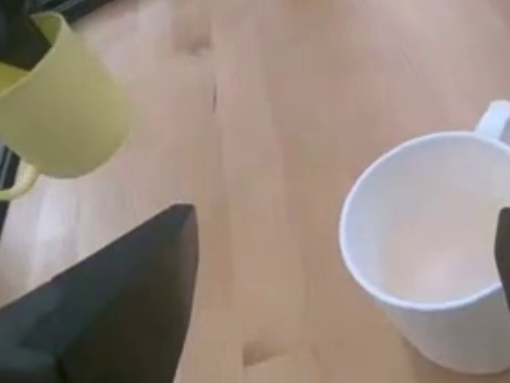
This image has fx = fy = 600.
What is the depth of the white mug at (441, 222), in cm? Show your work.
Real span ≈ 11.6 cm
Edge pixels: (415, 137), (488, 372)
Apparent span = √((488 − 415)² + (372 − 137)²) = 246 px
Distance from the camera = focal length × real span / apparent span = 600 × 11.6 / 246 = 28.3 cm
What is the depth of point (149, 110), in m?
0.563
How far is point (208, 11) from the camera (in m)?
0.633
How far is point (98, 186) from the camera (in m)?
0.522
